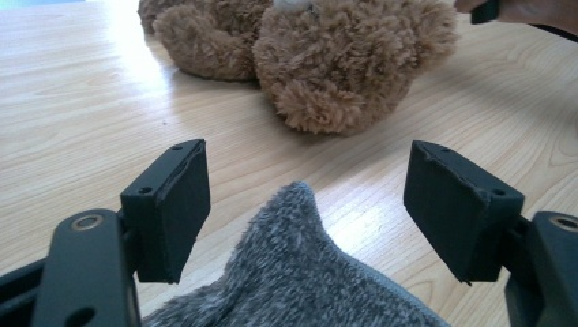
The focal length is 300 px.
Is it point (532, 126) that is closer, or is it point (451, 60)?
point (532, 126)

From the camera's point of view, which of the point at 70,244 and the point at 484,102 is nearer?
the point at 70,244

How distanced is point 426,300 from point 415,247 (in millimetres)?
33

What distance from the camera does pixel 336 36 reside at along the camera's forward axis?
0.20m

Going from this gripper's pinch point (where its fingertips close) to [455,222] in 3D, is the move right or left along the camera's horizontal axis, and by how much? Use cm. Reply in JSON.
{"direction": "right", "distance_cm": 4.1}

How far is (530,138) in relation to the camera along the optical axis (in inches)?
10.98

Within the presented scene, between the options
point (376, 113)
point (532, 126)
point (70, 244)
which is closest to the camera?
point (70, 244)

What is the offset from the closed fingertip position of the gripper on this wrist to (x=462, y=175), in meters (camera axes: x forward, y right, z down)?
(-0.028, 0.043, 0.008)

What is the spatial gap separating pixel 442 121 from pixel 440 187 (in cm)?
22.6

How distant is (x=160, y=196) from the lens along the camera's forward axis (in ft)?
0.24

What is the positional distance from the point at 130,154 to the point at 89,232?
0.17 metres

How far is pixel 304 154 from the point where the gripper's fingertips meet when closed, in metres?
0.13

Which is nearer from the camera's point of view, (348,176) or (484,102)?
(348,176)

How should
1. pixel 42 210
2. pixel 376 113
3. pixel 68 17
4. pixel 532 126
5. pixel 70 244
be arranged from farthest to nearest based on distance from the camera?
pixel 68 17, pixel 532 126, pixel 376 113, pixel 42 210, pixel 70 244

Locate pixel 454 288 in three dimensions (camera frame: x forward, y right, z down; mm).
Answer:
(171, 96, 72)

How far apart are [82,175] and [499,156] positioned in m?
0.33

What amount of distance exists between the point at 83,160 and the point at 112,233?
0.588ft

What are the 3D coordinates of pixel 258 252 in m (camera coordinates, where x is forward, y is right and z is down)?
(0.144, -0.015, 0.043)

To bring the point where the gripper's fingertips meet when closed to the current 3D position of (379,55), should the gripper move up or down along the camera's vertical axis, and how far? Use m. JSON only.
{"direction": "up", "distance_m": 0.067}

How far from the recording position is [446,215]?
3.35 inches

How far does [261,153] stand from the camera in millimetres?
231

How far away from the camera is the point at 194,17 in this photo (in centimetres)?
26.3

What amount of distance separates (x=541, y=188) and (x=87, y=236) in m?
0.30

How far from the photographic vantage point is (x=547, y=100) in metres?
0.33

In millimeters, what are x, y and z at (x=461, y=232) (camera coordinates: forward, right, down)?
(79, 46, 18)

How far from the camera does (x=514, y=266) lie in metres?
0.07

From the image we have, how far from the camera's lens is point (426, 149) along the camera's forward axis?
97mm
